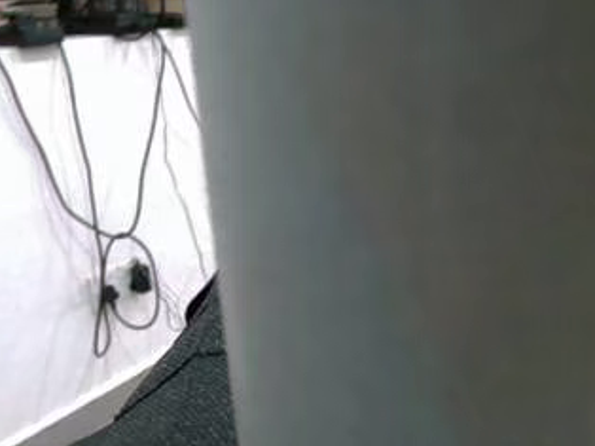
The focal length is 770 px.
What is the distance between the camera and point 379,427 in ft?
0.182

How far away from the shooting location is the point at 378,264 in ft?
0.164

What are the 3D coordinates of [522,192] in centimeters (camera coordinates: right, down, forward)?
(1.3, -0.2, 4.4)

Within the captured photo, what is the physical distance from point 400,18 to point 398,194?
1.1 cm

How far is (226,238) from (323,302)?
1.0cm

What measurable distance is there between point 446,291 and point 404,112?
12 millimetres

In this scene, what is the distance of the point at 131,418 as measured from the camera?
0.247ft

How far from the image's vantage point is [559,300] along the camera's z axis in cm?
4.7

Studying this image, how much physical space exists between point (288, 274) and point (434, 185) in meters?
0.013

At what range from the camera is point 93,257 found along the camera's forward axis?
154.8 centimetres

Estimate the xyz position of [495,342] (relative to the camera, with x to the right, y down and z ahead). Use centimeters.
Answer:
(1.3, 0.8, 4.9)

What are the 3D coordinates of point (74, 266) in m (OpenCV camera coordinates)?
(-0.420, 0.080, 1.523)

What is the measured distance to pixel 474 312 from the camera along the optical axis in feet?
0.160

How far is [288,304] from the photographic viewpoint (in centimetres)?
5.5

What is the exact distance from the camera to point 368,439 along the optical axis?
0.057 meters

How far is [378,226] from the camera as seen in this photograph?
0.161 feet

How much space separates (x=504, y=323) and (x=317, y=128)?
0.017m
